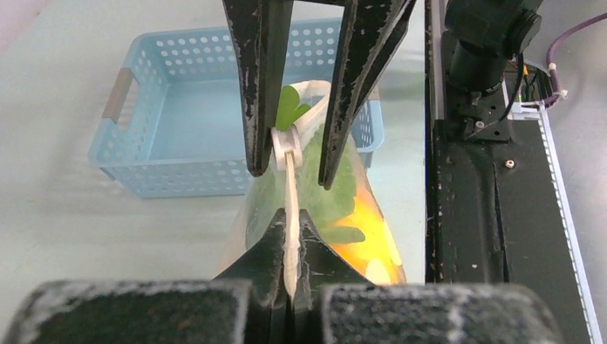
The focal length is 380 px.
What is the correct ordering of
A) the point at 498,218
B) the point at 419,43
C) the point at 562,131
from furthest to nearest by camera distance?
1. the point at 419,43
2. the point at 562,131
3. the point at 498,218

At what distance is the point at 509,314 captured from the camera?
33 mm

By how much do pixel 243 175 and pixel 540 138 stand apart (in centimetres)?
33.8

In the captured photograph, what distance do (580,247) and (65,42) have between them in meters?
0.787

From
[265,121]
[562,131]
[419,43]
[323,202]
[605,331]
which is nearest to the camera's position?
[265,121]

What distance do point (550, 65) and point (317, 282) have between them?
0.537 meters

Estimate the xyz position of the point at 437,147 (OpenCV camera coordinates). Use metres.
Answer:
(0.155, -0.029, 0.438)

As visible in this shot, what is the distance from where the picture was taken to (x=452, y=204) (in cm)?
39.7

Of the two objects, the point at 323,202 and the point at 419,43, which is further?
the point at 419,43

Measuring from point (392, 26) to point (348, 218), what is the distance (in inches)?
4.15

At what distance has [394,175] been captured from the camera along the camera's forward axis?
428 mm

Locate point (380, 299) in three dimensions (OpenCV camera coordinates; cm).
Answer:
(0.7, 1.1, 3.4)

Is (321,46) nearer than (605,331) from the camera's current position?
No

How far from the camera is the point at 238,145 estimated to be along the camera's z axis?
1.537ft

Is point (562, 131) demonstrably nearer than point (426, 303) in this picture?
No

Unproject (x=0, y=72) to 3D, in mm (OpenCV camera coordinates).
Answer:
(-500, -163, 602)

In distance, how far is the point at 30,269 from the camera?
1.311 ft

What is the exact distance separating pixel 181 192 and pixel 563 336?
38.9cm

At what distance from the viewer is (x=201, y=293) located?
34 millimetres

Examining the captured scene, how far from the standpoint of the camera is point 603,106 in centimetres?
45.3

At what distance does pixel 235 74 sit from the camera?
0.529m

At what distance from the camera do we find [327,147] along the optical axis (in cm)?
12.7

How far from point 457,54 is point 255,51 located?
40.3 centimetres
